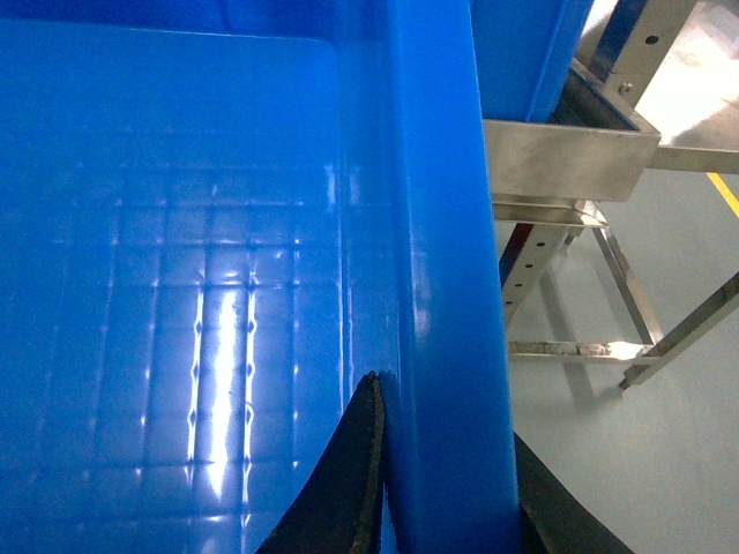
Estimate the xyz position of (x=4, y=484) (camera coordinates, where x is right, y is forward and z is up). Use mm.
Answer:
(-153, 188, -81)

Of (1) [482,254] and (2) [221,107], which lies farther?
(2) [221,107]

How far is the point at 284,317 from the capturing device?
0.219 metres

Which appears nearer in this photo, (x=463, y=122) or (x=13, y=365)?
(x=463, y=122)

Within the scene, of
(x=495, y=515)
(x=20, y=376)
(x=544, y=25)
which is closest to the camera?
(x=495, y=515)

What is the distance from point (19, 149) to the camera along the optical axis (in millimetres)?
232

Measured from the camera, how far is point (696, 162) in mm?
518

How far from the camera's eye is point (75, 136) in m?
0.236

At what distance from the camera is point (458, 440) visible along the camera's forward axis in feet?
0.219

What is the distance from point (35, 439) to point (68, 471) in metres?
0.020

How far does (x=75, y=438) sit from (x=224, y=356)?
70 millimetres

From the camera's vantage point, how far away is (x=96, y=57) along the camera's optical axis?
0.249 metres

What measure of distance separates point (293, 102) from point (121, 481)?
0.665ft

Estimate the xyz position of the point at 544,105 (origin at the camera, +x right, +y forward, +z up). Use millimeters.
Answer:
(135, 374, 147)

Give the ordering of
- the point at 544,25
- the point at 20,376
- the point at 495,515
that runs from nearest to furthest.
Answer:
1. the point at 495,515
2. the point at 20,376
3. the point at 544,25

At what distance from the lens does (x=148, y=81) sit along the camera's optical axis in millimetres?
249

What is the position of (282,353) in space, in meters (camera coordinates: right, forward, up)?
(-0.045, 0.214, -0.031)

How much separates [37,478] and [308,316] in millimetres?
130

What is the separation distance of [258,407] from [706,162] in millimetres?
567

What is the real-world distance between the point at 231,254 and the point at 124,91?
111mm

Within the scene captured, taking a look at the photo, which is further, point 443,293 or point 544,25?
point 544,25

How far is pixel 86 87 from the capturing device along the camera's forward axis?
0.244 meters

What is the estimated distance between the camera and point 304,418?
205mm
